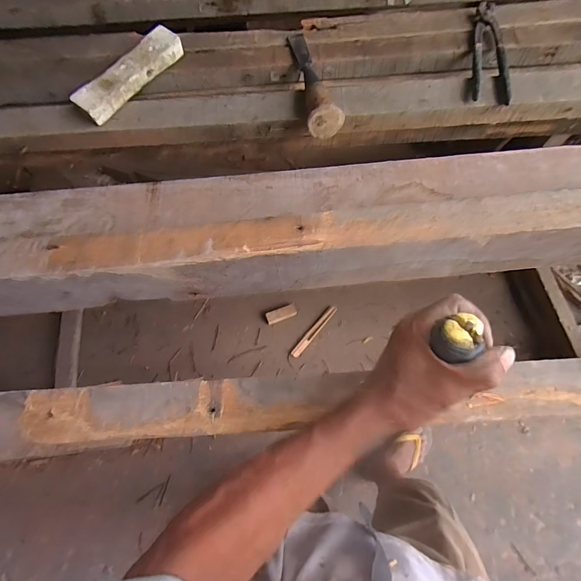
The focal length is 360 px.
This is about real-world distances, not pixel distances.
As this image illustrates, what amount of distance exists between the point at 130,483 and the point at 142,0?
124.3cm

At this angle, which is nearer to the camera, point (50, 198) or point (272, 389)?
point (272, 389)

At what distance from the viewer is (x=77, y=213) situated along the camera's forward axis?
1.714 feet

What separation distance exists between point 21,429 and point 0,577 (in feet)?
3.652

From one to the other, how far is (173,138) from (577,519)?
5.009 ft

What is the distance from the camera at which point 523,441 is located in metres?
1.195

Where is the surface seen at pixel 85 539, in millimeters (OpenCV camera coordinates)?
(-625, 758, 1089)

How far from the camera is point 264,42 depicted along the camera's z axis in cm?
59.2

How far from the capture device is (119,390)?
1.282 feet

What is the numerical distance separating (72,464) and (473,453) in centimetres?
127.6

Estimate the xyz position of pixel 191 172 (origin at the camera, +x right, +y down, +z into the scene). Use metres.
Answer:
(-0.417, -0.494, 1.494)

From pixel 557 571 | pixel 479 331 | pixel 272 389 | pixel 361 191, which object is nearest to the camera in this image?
pixel 479 331

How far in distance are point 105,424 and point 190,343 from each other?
2.969 feet

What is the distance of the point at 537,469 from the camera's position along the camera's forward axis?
1.174 m

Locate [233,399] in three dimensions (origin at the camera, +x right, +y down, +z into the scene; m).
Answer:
(-0.062, 0.117, 0.386)

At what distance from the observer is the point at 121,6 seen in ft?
1.982

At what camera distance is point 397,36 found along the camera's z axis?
0.595 m

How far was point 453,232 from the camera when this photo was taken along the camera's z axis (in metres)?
0.431

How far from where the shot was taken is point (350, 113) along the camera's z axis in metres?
0.544

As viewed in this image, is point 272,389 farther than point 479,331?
Yes

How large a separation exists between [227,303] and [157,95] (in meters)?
0.782

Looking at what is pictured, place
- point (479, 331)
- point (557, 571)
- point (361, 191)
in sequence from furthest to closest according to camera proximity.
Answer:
point (557, 571) > point (361, 191) > point (479, 331)

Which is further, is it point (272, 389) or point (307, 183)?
point (307, 183)
